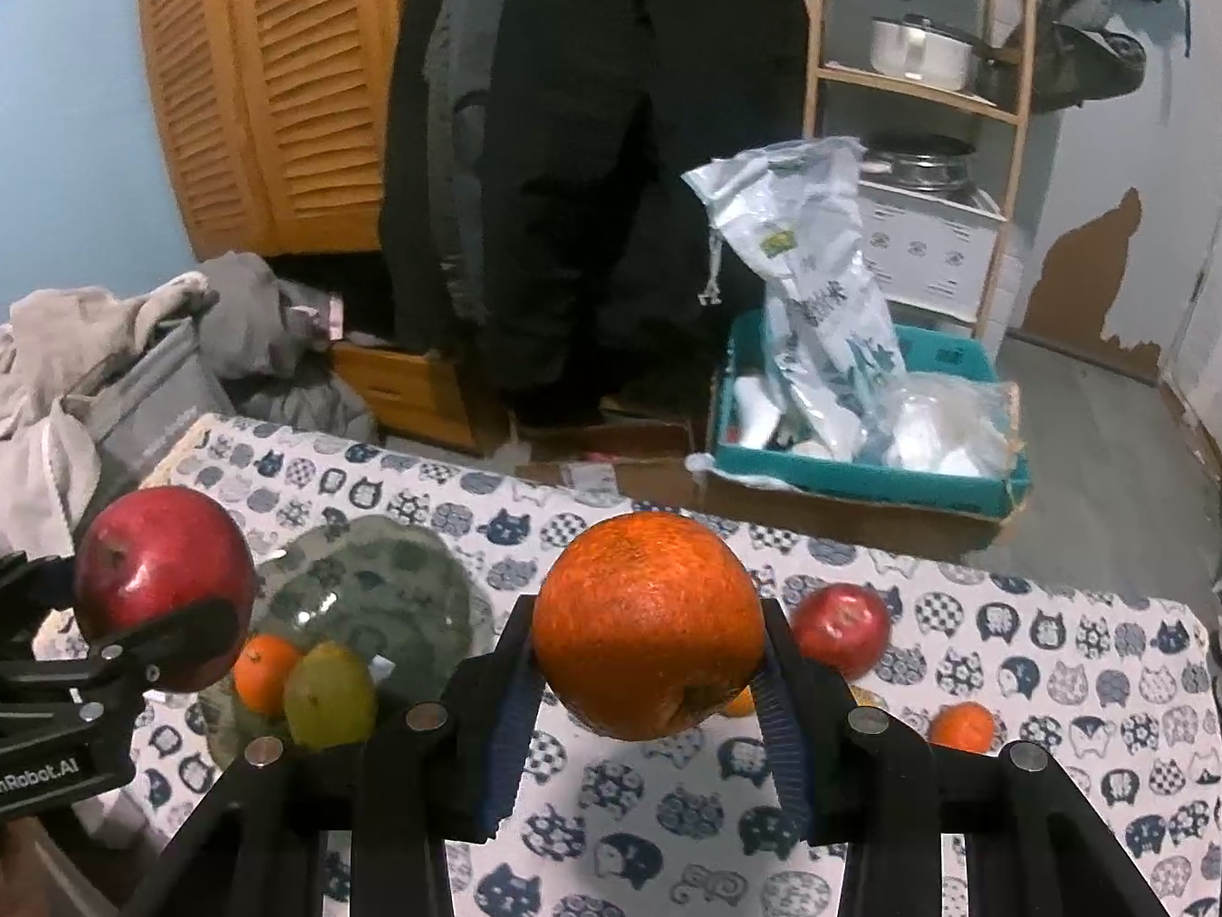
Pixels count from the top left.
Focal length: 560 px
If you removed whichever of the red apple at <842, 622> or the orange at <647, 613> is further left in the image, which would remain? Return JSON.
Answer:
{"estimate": "the red apple"}
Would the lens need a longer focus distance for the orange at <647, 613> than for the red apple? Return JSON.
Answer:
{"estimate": "no"}
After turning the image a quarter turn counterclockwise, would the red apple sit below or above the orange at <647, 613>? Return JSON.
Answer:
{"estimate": "above"}
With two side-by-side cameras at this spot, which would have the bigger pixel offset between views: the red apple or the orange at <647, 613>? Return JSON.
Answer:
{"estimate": "the orange"}
